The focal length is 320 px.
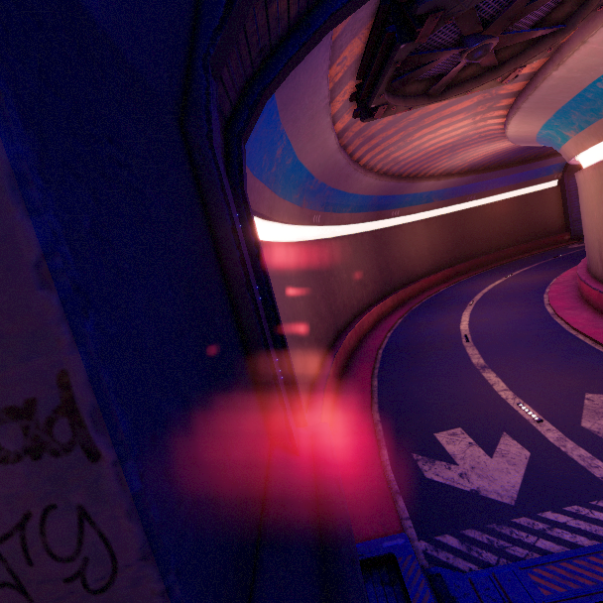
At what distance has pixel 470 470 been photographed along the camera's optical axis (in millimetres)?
8825

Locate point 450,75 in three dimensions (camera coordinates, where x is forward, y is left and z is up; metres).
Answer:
(10.11, -4.64, 7.02)

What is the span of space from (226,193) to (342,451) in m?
9.87

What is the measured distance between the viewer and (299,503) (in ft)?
10.5

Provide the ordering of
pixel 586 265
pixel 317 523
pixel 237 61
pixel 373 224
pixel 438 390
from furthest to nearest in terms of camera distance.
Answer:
pixel 373 224 → pixel 586 265 → pixel 438 390 → pixel 237 61 → pixel 317 523

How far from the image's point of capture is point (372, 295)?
28158 mm

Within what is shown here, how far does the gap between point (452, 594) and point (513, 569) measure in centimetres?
130

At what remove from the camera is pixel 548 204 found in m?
43.6

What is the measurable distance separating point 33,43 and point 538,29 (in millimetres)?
12236

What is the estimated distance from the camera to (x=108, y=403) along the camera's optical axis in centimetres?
122

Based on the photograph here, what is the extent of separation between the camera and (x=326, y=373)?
48.4 feet

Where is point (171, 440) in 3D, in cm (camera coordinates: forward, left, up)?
(158, 66, -71)

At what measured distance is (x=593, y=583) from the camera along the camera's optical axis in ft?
18.2

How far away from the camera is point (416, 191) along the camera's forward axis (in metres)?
32.7

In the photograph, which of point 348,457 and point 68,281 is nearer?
point 68,281

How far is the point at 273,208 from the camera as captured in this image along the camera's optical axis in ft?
38.1

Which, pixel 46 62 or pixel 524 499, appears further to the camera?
pixel 524 499

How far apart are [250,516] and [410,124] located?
18.8 metres

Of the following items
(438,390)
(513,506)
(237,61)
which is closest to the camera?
(237,61)

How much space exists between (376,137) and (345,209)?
7.17 m

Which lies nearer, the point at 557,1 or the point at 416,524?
the point at 416,524

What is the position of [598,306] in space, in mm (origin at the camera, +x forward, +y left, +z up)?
(17247, -15837, -300)

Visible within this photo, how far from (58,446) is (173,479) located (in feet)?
1.75
